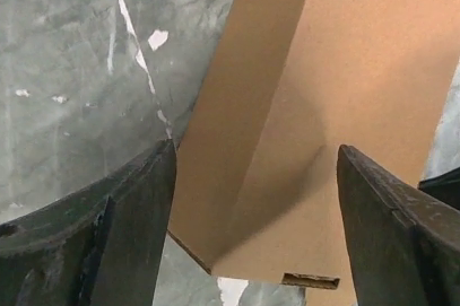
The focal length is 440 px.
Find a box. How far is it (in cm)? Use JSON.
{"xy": [343, 42], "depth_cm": 16.1}
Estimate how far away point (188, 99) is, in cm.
18.7
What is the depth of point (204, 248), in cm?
14.8
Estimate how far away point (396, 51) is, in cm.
17.7
